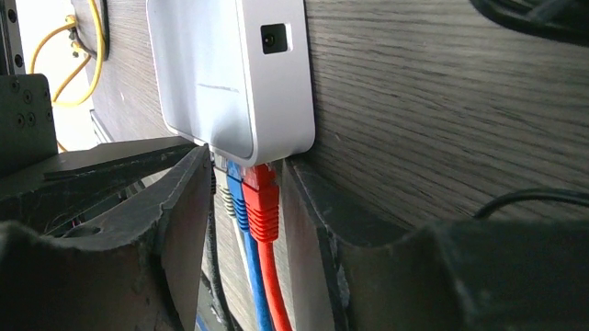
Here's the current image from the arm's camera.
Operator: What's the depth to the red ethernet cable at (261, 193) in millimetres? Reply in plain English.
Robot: Approximately 145 mm.
